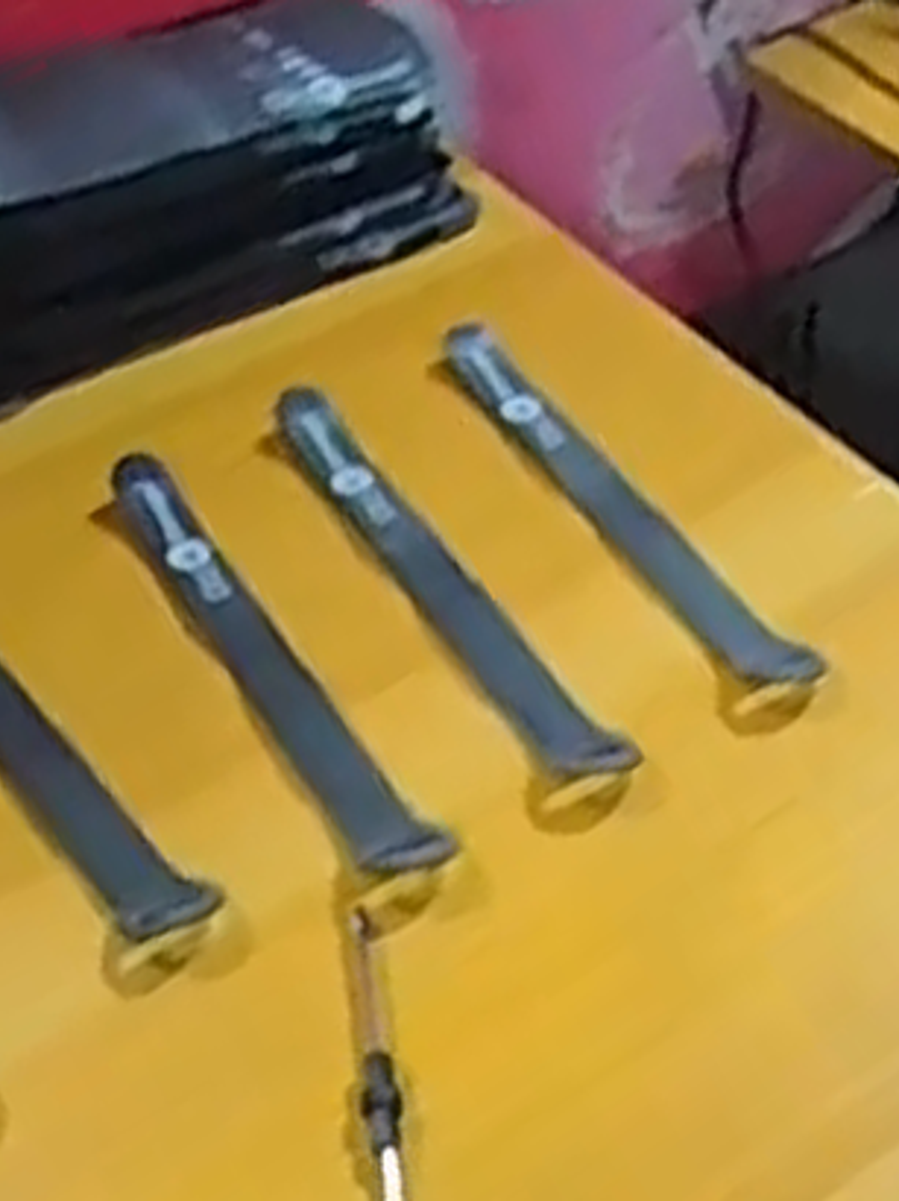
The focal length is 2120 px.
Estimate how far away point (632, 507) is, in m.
0.662
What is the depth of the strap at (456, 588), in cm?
64.7
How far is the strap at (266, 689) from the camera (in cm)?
62.4
